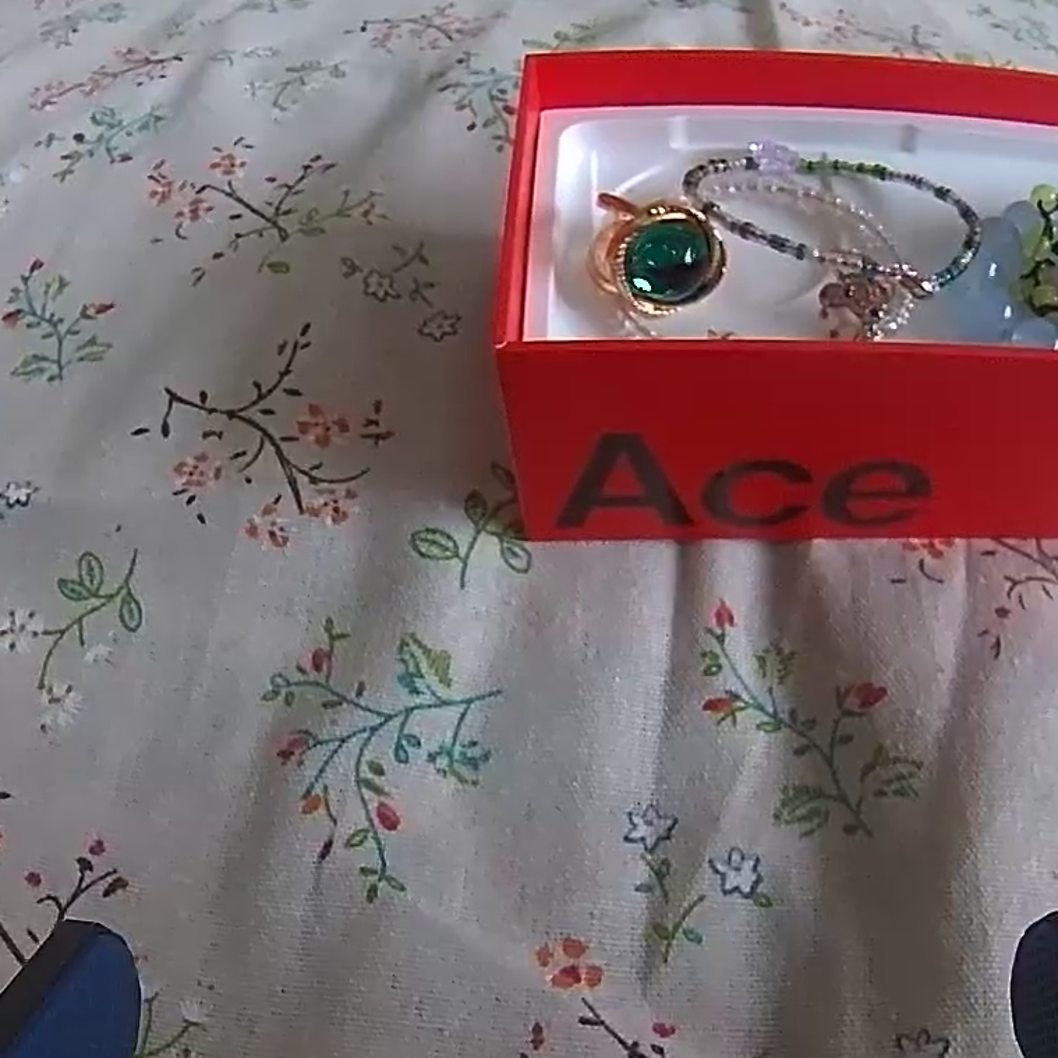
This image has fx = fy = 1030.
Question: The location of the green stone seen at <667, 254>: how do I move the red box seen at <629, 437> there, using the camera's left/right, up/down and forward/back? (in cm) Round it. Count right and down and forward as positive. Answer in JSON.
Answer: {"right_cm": 1, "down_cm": -4, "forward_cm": 0}

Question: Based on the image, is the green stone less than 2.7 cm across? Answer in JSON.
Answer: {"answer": true}

